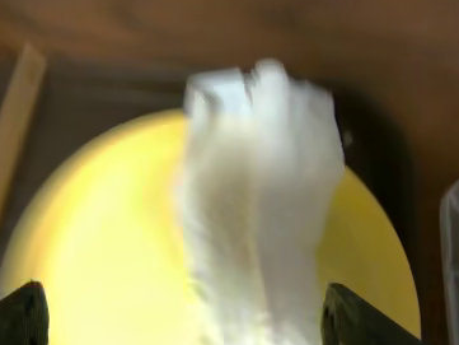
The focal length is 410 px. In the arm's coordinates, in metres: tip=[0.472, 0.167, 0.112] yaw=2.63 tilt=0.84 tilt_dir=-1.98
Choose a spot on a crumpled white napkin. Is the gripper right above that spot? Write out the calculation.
Crumpled white napkin: pixel (266, 196)
Where the gripper would land: (203, 333)
Error right in the image ≈ 0.031 m
Error up in the image ≈ 0.057 m
Image right, in the arm's axes = (cos(yaw), sin(yaw)) = (cos(2.63), sin(2.63)) = (-0.872, 0.490)
Image up, in the arm's axes = (-sin(yaw), cos(yaw)) = (-0.490, -0.872)
Move = error right × image right + error up × image up = 0.031 × (-0.872, 0.490) + 0.057 × (-0.490, -0.872) = (-0.055, -0.035) m
Target = tip + move = (0.472, 0.167) + (-0.055, -0.035) = (0.417, 0.132) m
Length of the move = √((-0.055)² + (-0.035)²) = 0.065 m
Lined up (within 0.02 m)? 0.065 ≥ 0.02, so no
